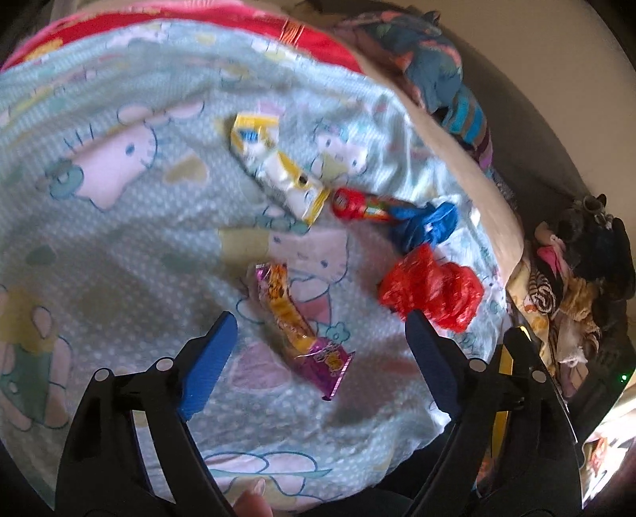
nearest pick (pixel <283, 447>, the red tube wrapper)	pixel <283, 447>
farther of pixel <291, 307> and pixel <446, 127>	pixel <446, 127>
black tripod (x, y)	not in this picture
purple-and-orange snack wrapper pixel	<298, 326>
